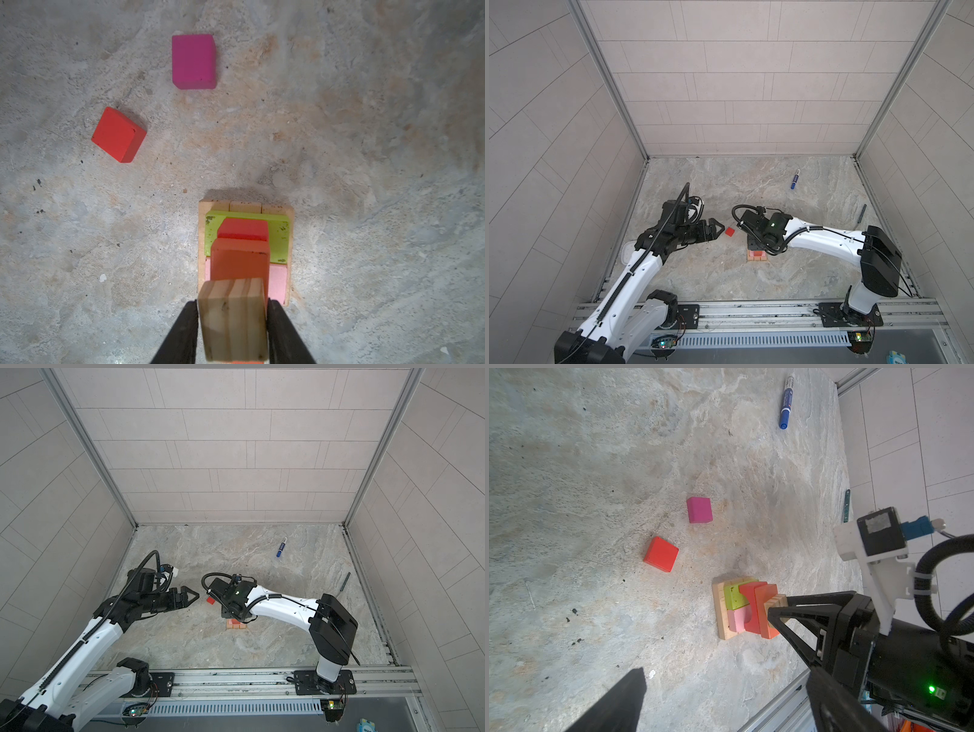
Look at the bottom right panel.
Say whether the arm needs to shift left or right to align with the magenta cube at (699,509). Left.
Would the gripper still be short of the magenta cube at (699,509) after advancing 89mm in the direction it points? Yes.
